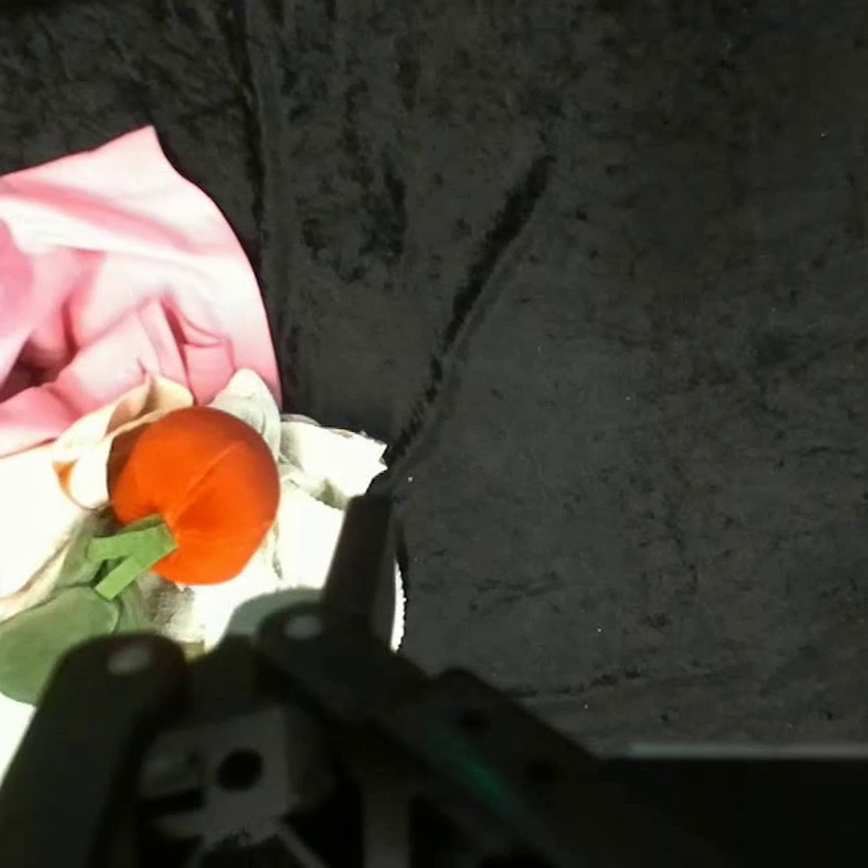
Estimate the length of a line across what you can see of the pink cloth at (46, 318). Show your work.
True size ~ 12.6 cm
Edge pixels: (11, 175), (72, 422)
Apparent size = sqrt((72 - 11)**2 + (422 - 175)**2) = 254 px
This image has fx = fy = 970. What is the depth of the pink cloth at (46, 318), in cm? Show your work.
Distance from the camera = focal length * true size / apparent size = 970 * 12.6 / 254 = 48.1 cm
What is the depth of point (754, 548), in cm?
56.1
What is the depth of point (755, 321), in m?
0.508
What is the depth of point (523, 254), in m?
0.501
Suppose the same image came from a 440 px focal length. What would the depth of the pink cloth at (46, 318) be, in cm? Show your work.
Distance from the camera = focal length * true size / apparent size = 440 * 12.6 / 254 = 21.8 cm
